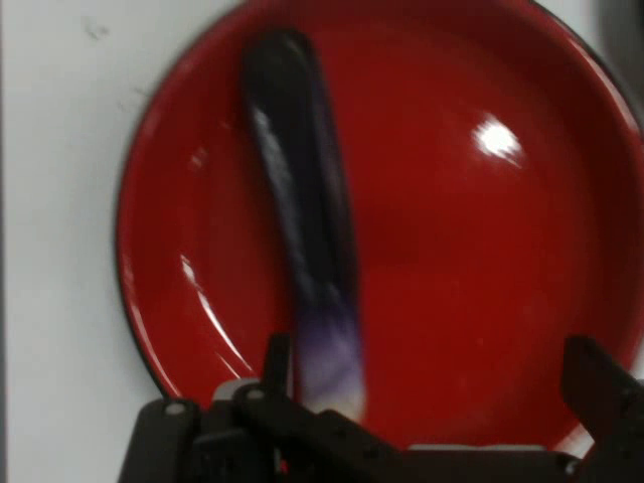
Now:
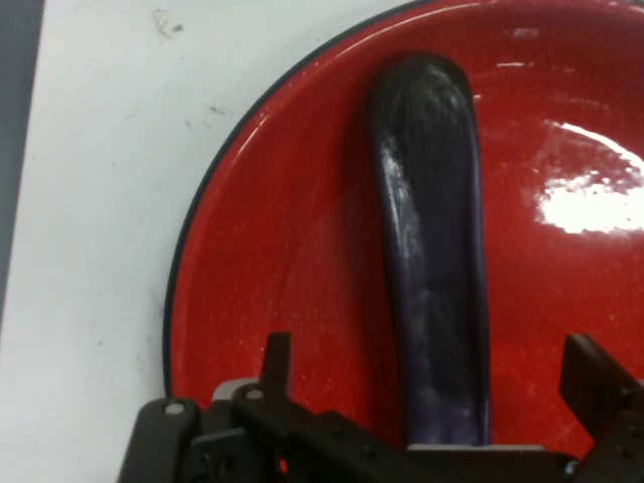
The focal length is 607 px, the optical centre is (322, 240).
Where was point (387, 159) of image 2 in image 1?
[260, 114]
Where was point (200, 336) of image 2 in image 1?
[141, 265]
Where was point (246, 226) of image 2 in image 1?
[168, 180]
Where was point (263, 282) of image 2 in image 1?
[188, 221]
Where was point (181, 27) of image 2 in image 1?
[107, 29]
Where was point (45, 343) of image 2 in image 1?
[32, 287]
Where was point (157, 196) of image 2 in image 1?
[102, 165]
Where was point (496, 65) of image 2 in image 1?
[347, 32]
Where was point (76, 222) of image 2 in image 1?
[44, 193]
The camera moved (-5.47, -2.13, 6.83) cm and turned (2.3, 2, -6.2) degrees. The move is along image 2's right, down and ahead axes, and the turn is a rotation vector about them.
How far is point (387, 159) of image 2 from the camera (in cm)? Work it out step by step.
Match in image 1: (260, 114)
Lens distortion: small
Without the rotation = (260, 114) rotated by (-2.3, -2, 6.2) degrees = (252, 132)
Parallax in x = 252 - 387 = -135 px
Pixels from centre = 252 - 322 = -70 px
Depth = (focal length * move right - pixels from centre * move ahead) / parallax = (607 * (-5.47) - (-70) * 6.83) / (-135) = (-3320.29 - (-478.1)) / (-135) = -2842.19 / (-135) = 21.1 cm
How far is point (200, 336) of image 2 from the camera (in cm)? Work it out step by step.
Match in image 1: (141, 265)
Lens distortion: small
Without the rotation = (141, 265) rotated by (-2.3, -2, 6.2) degrees = (114, 269)
Parallax in x = 114 - 200 = -86 px
Pixels from centre = 114 - 322 = -208 px
Depth = (focal length * move right - pixels from centre * move ahead) / parallax = (607 * (-5.47) - (-208) * 6.83) / (-86) = (-3320.29 - (-1420.64)) / (-86) = -1899.65 / (-86) = 22.1 cm
